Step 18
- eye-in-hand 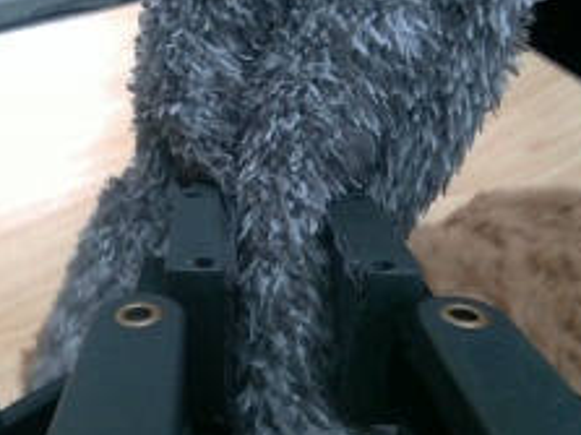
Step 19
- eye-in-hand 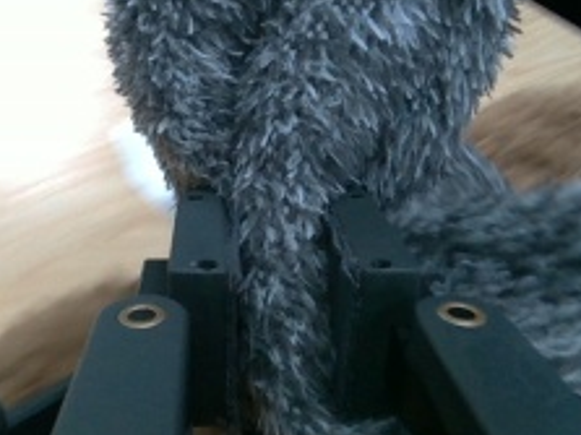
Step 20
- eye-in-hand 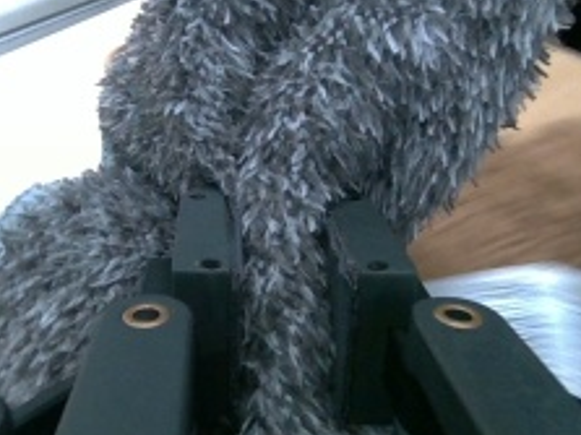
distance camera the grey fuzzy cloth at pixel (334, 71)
Roughly 0.106 meters from the viewpoint.

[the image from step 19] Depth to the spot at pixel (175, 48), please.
Estimated at 0.109 meters.

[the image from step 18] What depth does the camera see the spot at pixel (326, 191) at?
0.102 meters.

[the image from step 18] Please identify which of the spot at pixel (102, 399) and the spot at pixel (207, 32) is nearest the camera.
The spot at pixel (102, 399) is closer.

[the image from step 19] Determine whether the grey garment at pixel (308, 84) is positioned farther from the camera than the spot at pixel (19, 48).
nope

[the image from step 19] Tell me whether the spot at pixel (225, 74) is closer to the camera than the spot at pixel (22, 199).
yep

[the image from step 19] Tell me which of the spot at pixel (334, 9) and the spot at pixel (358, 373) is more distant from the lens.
The spot at pixel (334, 9) lies farther out.

